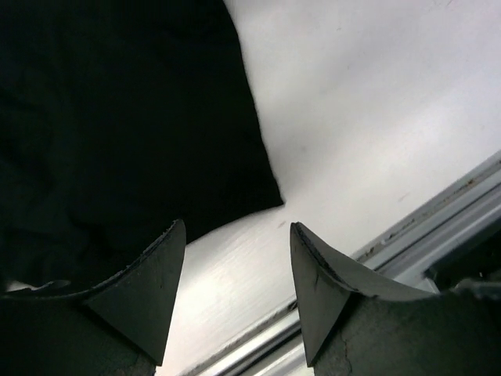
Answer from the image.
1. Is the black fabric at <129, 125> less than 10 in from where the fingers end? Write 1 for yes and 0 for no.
1
